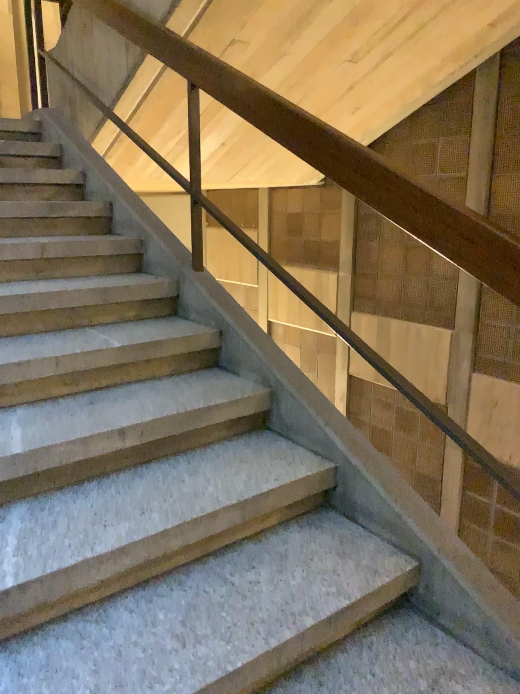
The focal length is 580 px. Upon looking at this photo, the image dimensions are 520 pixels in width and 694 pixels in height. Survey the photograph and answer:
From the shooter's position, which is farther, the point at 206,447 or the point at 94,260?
the point at 94,260

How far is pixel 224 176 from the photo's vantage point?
4.14 meters

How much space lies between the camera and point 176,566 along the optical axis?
1.48 m

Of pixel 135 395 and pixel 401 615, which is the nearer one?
pixel 401 615

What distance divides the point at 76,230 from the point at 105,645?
6.47 feet

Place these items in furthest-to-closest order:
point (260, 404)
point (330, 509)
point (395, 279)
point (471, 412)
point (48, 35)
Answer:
point (395, 279) → point (471, 412) → point (48, 35) → point (260, 404) → point (330, 509)

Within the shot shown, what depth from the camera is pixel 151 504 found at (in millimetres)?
1515

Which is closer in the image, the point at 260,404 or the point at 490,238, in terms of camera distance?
the point at 490,238

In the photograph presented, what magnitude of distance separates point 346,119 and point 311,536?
123 inches

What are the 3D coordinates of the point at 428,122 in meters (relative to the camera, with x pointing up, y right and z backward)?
(1.59, 1.24, -4.22)

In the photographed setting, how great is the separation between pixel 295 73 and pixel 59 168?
4.62 feet

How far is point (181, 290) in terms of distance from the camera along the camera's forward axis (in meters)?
2.37

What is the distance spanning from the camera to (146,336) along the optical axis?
6.86 ft

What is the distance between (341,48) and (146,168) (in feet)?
4.38

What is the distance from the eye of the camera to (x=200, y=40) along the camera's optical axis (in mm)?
2857

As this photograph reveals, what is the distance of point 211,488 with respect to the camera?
63.3 inches

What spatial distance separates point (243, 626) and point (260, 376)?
2.93ft

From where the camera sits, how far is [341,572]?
1.49 meters

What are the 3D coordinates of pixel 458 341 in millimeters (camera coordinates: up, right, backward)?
(-16, 1443, -4184)

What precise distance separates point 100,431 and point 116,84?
222cm

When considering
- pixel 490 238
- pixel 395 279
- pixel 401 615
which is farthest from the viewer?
pixel 395 279

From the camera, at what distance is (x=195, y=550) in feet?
4.92

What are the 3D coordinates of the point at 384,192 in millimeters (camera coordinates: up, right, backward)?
(387, 331, -1519)
